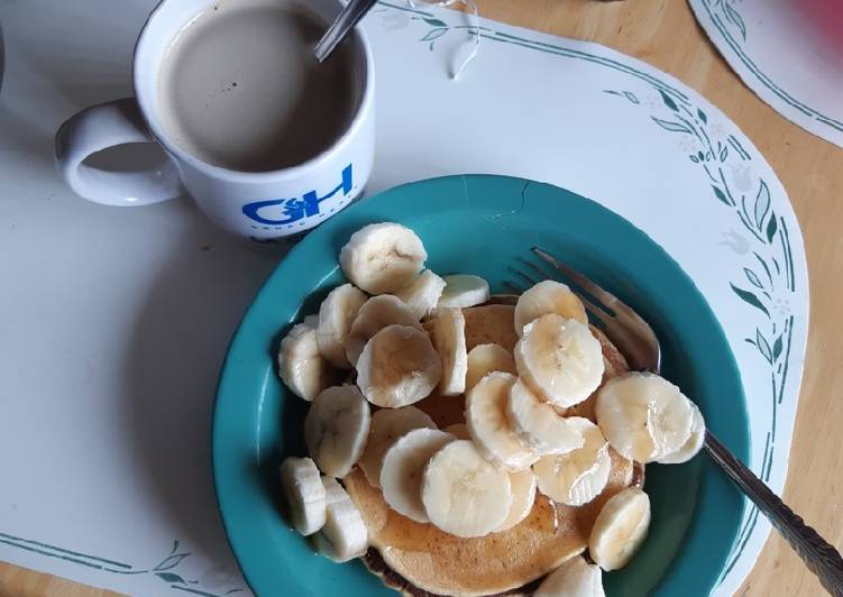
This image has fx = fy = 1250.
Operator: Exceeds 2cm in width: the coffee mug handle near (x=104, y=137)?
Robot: Yep.
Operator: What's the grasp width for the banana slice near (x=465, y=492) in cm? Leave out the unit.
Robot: 3.0
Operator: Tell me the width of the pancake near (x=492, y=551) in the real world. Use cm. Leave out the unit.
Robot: 11.6
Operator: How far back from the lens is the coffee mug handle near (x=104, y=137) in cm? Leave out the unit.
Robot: 43.5
